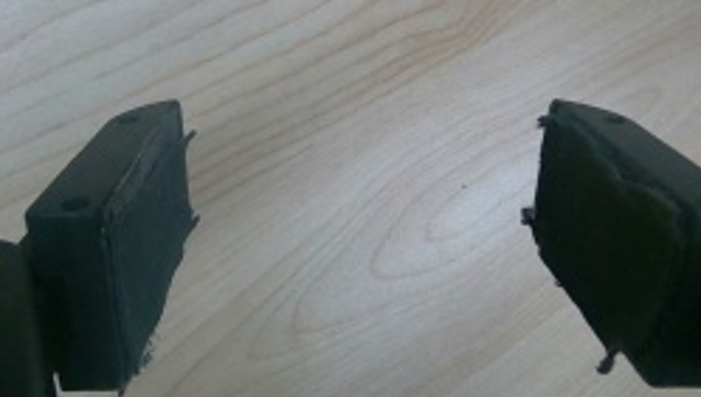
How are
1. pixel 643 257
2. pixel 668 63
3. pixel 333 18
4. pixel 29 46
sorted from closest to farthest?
pixel 643 257 < pixel 29 46 < pixel 333 18 < pixel 668 63

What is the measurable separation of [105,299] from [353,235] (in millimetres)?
121

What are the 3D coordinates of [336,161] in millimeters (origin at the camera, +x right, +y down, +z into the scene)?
(-5, -12, 192)

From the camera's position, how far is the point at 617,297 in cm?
8.9

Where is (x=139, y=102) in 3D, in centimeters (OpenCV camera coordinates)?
(-6.2, -2.8, 17.6)

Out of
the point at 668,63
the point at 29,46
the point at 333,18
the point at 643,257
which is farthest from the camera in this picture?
the point at 668,63

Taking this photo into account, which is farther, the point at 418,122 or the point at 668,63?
the point at 668,63

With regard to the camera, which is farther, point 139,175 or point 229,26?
point 229,26

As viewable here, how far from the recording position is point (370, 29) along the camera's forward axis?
195 mm

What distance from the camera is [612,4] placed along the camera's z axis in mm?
220

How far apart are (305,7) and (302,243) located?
0.074m

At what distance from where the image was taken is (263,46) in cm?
18.6

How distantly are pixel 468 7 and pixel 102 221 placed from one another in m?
0.163

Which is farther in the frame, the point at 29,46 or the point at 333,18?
the point at 333,18

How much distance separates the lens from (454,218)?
7.99 inches

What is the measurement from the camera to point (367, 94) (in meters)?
0.195

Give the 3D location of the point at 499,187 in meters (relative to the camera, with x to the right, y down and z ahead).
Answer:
(0.050, -0.004, 0.207)

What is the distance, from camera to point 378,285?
0.196 metres

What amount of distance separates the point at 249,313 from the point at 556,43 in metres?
0.138

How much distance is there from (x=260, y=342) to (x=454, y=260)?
6.7 cm

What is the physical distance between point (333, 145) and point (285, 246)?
0.035m

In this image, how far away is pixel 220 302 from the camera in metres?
0.183

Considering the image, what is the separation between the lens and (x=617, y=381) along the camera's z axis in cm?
22.0
